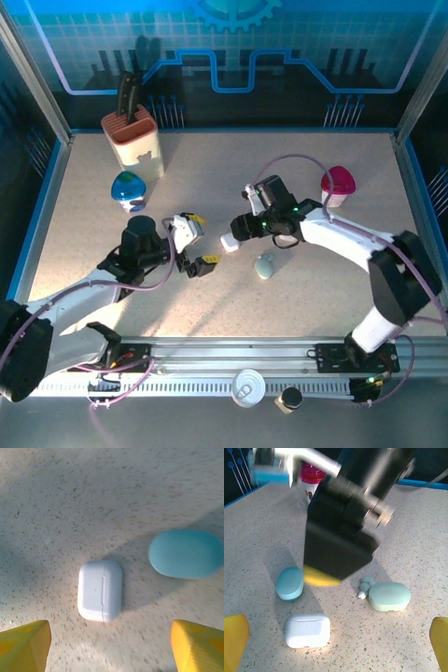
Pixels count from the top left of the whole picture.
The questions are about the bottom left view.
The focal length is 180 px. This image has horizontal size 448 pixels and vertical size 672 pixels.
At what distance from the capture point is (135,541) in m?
0.191

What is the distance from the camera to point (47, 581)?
214 mm

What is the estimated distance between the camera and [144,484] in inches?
7.73

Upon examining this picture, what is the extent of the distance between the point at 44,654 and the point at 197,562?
0.414 ft

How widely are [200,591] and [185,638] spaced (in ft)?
0.343

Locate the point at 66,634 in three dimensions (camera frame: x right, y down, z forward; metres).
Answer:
(-0.050, 0.082, 0.199)

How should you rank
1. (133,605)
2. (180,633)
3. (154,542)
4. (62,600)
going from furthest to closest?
(62,600), (133,605), (154,542), (180,633)

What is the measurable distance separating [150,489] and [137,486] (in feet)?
0.048

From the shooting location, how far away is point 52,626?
8.08 inches

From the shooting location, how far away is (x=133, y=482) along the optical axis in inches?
7.88

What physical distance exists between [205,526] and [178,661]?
0.132 metres

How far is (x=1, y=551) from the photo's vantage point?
240 mm

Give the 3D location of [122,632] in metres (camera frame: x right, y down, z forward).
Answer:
(0.011, 0.073, 0.183)

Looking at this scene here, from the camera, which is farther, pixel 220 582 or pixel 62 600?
pixel 62 600

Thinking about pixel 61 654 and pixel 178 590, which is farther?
pixel 61 654

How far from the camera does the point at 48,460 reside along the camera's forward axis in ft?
0.778

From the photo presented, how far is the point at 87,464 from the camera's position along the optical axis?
0.721ft
